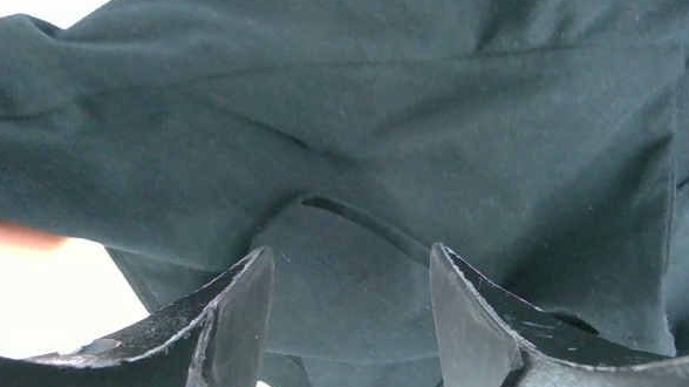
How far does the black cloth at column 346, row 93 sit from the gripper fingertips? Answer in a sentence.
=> The gap is 5.2 cm.
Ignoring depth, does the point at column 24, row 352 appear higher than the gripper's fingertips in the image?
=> No.
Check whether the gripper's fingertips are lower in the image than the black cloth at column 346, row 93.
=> Yes.
